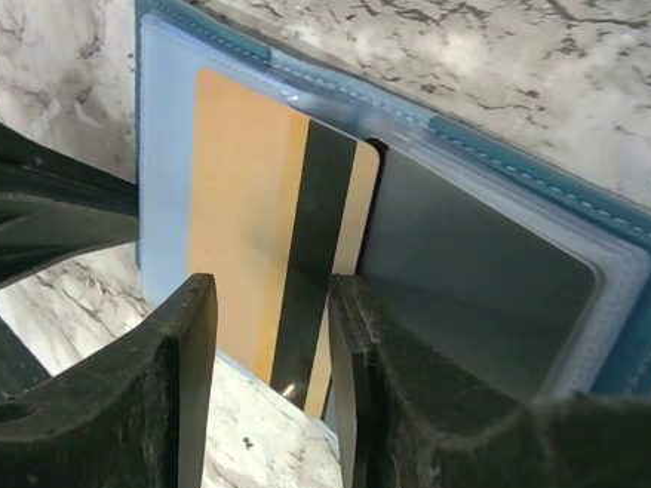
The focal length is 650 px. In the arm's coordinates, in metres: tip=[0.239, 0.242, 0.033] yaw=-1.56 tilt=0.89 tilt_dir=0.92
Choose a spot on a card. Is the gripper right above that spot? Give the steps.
Card: pixel (283, 172)
Where the gripper would land: (313, 266)
Gap right in the picture ≈ -0.009 m
Gap up in the picture ≈ 0.022 m
Picture right, in the arm's axes = (cos(yaw), sin(yaw)) = (cos(-1.56), sin(-1.56)) = (0.011, -1.000)
Picture up, in the arm's axes = (-sin(yaw), cos(yaw)) = (1.000, 0.011)
Move = gap right · picture right + gap up · picture up = -0.009 · (0.011, -1.000) + 0.022 · (1.000, 0.011) = (0.022, 0.009) m
Target = tip + move = (0.239, 0.242) + (0.022, 0.009) = (0.261, 0.251) m
Length of the move = √(0.022² + 0.009²) = 0.024 m
Lined up (within 0.02 m)? 0.024 ≥ 0.02, so no
